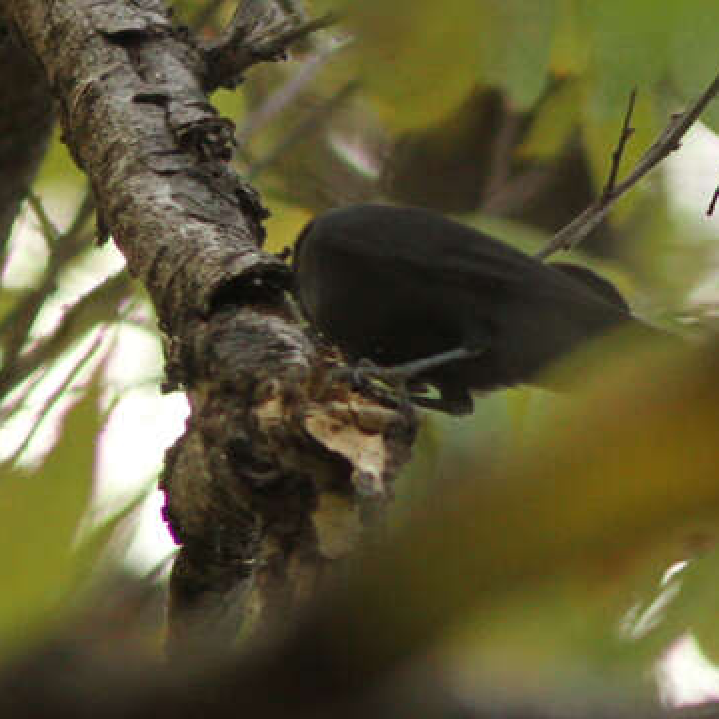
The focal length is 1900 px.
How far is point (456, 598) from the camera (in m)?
0.368
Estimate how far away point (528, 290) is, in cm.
84.7
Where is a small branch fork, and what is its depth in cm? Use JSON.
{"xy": [650, 152], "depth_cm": 81.4}
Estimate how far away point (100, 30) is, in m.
0.807
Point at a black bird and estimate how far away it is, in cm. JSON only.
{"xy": [446, 300], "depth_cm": 85.5}
